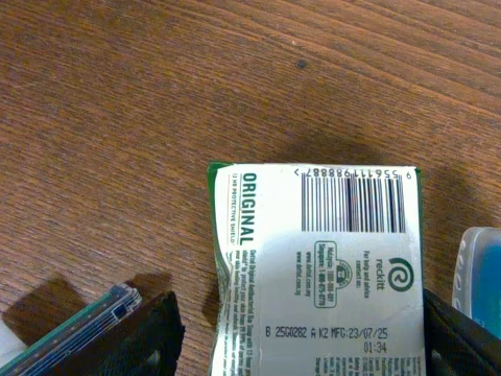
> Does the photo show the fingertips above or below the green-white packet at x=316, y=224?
Below.
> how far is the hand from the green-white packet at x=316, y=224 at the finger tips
27 millimetres.
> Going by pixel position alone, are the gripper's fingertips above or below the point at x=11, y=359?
Above.
